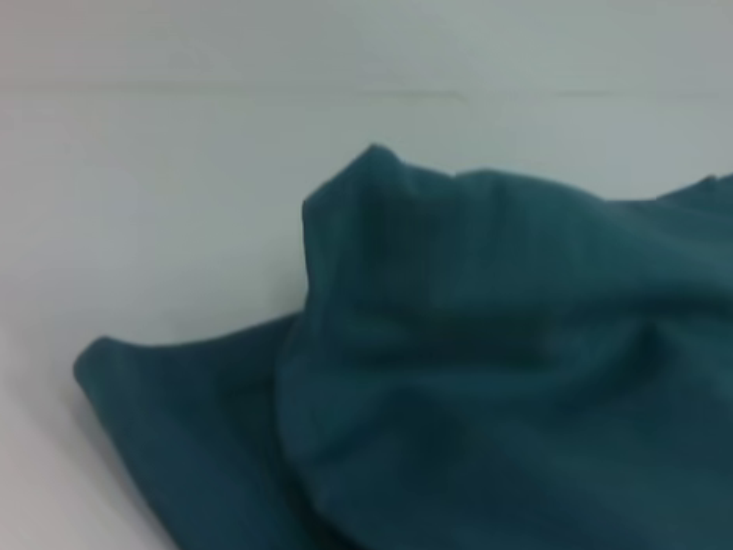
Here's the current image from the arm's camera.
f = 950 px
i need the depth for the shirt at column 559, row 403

It's about 314 mm away.

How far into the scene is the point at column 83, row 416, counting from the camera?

I'd estimate 262 mm.

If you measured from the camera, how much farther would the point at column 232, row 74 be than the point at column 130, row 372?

Approximately 193 mm.

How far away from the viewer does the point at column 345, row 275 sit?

Depth: 294 mm.

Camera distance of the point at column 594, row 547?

The camera is 268 mm from the point at column 594, row 547.

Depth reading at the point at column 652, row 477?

301 mm.

